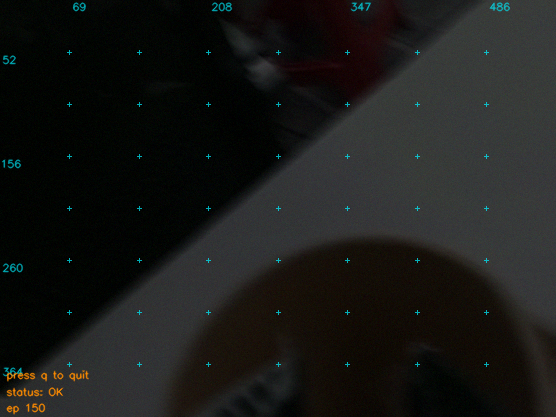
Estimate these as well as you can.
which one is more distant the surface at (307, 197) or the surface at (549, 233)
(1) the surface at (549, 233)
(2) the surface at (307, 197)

2

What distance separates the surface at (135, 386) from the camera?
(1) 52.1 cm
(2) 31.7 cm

2

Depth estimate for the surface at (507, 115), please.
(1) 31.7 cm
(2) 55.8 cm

1

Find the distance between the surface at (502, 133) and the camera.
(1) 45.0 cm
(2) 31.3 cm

2

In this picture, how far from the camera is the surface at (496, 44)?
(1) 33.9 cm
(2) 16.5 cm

1

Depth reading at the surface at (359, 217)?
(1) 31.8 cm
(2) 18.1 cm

1

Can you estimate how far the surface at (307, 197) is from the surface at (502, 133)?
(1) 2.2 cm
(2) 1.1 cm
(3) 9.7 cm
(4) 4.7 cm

3

